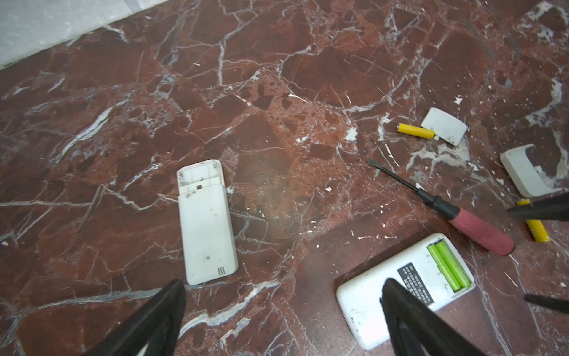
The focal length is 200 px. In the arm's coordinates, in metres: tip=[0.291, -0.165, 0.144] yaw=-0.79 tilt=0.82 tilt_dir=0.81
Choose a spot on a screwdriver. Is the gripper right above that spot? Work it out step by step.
Screwdriver: pixel (473, 226)
Where the gripper would land: (286, 271)
Offset right in the image ≈ 0.199 m
Offset up in the image ≈ 0.040 m
Image right, in the arm's axes = (cos(yaw), sin(yaw)) = (cos(-0.79), sin(-0.79)) = (0.704, -0.710)
Image up, in the arm's axes = (-sin(yaw), cos(yaw)) = (0.710, 0.704)
Move = offset right × image right + offset up × image up = 0.199 × (0.704, -0.710) + 0.040 × (0.710, 0.704) = (0.168, -0.113) m
New position = tip + move = (0.291, -0.165) + (0.168, -0.113) = (0.459, -0.278) m
Distance to move = √(0.168² + (-0.113)²) = 0.202 m
Lined up (within 0.02 m)? 0.202 ≥ 0.02, so no
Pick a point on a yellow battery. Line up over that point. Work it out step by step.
Yellow battery: pixel (406, 129)
Where the gripper would land: (286, 271)
Offset right in the image ≈ 0.157 m
Offset up in the image ≈ 0.157 m
Image right, in the arm's axes = (cos(yaw), sin(yaw)) = (cos(-0.79), sin(-0.79)) = (0.704, -0.710)
Image up, in the arm's axes = (-sin(yaw), cos(yaw)) = (0.710, 0.704)
Move = offset right × image right + offset up × image up = 0.157 × (0.704, -0.710) + 0.157 × (0.710, 0.704) = (0.222, -0.001) m
New position = tip + move = (0.291, -0.165) + (0.222, -0.001) = (0.513, -0.166) m
Distance to move = √(0.222² + (-0.001)²) = 0.222 m
Lined up already (within 0.02 m)? 0.222 ≥ 0.02, so no
